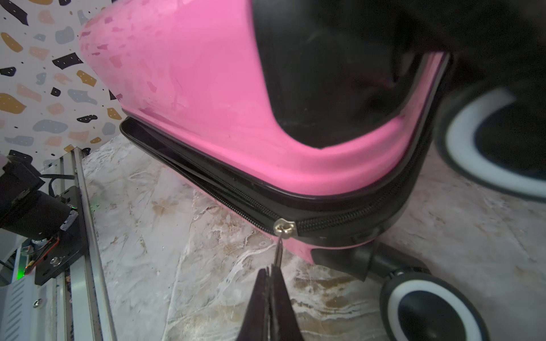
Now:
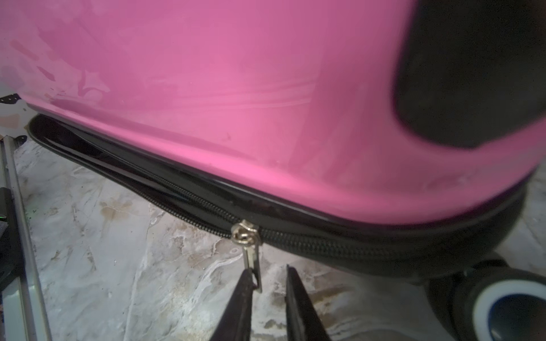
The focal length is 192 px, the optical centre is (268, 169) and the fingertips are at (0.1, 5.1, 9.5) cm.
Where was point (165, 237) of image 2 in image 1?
[205, 230]
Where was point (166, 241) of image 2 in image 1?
[206, 233]
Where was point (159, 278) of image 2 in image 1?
[200, 262]
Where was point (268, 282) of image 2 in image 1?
[291, 269]
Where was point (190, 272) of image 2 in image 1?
[225, 259]
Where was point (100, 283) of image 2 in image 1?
[150, 263]
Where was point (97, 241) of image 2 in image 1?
[149, 230]
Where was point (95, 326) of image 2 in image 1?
[145, 296]
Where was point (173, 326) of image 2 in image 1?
[210, 299]
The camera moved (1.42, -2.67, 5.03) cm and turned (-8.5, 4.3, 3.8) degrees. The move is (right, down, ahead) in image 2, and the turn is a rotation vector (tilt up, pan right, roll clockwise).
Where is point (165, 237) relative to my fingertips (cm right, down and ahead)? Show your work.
In image 1: (205, 230)
Lens distortion: small
With the camera's turn undone = (205, 230) rotated by (8.5, -4.3, -3.8) degrees = (195, 205)
Parallax in y = 205 - 237 = -32 px
Pixels from centre = 205 - 169 = 36 px
Depth = (focal length · move down - pixels from centre · move ahead) / parallax = (192 · (-2.67) - 36 · 5.03) / (-32) = (-512.64 - 181.08) / (-32) = -693.72 / (-32) = 21.7 cm
Right of the camera ≈ -11.7 cm
Down from the camera ≈ 7.1 cm
Offset = (right, down, depth) - fingertips = (-11.7, 7.1, 21.7) - (0.1, 5.1, 9.5) = (-11.8, 2.0, 12.2) cm
Between the fingers? no
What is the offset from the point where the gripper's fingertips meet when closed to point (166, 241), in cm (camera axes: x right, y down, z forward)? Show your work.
In image 1: (206, 233)
Lens distortion: small
With the camera's turn undone = (206, 233) rotated by (8.5, -4.3, -3.8) degrees = (196, 208)
Parallax in y = 208 - 241 = -33 px
Pixels from centre = 208 - 169 = 39 px
Depth = (focal length · move down - pixels from centre · move ahead) / parallax = (192 · (-2.67) - 39 · 5.03) / (-33) = (-512.64 - 196.17) / (-33) = -708.81 / (-33) = 21.5 cm
Right of the camera ≈ -11.5 cm
Down from the camera ≈ 7.6 cm
Offset = (right, down, depth) - fingertips = (-11.5, 7.6, 21.5) - (0.1, 5.1, 9.5) = (-11.6, 2.5, 12.0) cm
Between the fingers? no
